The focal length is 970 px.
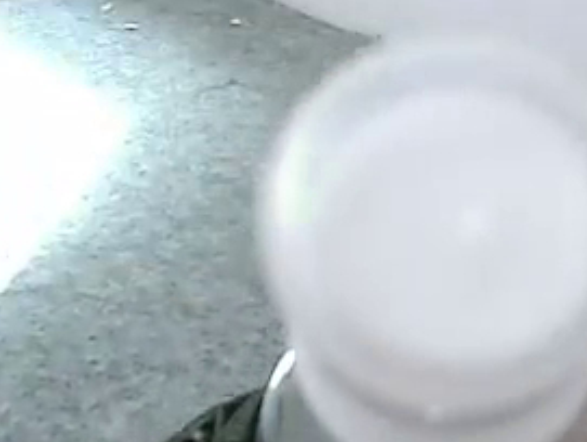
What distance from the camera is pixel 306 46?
638 mm

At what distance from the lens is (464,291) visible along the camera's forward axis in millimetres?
79

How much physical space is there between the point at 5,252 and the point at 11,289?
28mm

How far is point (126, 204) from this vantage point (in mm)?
470

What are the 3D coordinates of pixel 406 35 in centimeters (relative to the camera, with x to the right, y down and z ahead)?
(7.2, -11.9, 62.1)

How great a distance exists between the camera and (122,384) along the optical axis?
360 mm

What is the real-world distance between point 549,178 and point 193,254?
0.359 m

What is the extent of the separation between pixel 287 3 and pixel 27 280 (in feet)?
1.142

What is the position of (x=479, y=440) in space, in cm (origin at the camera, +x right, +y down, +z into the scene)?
(1.7, 2.1, 9.1)

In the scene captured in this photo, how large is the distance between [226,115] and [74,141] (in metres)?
0.080

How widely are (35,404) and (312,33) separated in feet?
1.213

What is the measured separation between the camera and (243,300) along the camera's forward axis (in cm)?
40.3

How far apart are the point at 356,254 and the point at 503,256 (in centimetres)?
1.2

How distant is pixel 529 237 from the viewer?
0.079 meters

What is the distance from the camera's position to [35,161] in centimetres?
50.2

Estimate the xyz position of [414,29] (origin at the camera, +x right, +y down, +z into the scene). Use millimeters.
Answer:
(76, -122, 615)

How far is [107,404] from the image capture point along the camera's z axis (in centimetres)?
35.2

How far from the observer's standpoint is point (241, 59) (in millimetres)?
615
